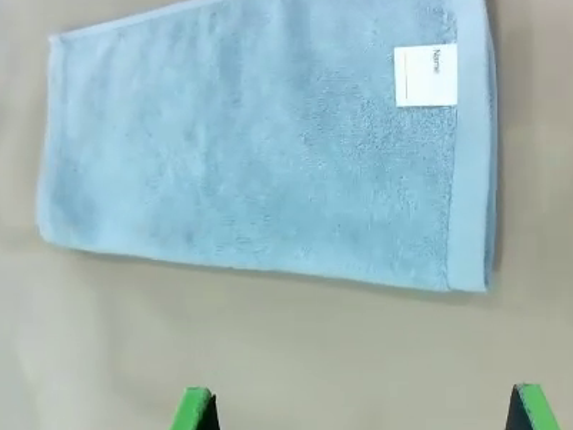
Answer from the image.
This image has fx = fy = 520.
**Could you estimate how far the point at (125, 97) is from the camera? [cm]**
Maybe 37.3 centimeters.

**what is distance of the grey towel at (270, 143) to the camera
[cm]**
Depth: 31.4 centimeters.

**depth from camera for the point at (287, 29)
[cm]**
The camera is 29.8 centimeters from the point at (287, 29).

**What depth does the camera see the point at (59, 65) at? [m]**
The depth is 0.412 meters.

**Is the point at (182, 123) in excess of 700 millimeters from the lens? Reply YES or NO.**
NO

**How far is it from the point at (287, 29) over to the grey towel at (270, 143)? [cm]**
About 7.0 centimeters, straight-line.

